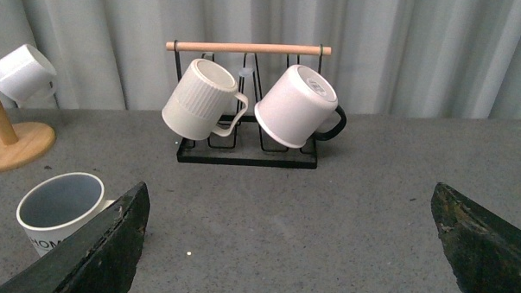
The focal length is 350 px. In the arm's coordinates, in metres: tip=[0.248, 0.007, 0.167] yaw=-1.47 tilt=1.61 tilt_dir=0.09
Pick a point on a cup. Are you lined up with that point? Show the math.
Cup: pixel (60, 209)
Where the gripper would land if lowered straight down: below the picture
Error right in the picture ≈ -0.230 m
Error up in the picture ≈ 0.209 m
Picture right, in the arm's axes = (cos(yaw), sin(yaw)) = (cos(-1.47), sin(-1.47)) = (0.101, -0.995)
Picture up, in the arm's axes = (-sin(yaw), cos(yaw)) = (0.995, 0.101)
Move = error right * picture right + error up * picture up = -0.230 * (0.101, -0.995) + 0.209 * (0.995, 0.101) = (0.185, 0.250) m
Target = tip + move = (0.248, 0.007) + (0.185, 0.250) = (0.433, 0.257) m
Distance to move = sqrt(0.185^2 + 0.250^2) = 0.311 m
Lined up (within 0.02 m)? 0.311 >= 0.02, so no
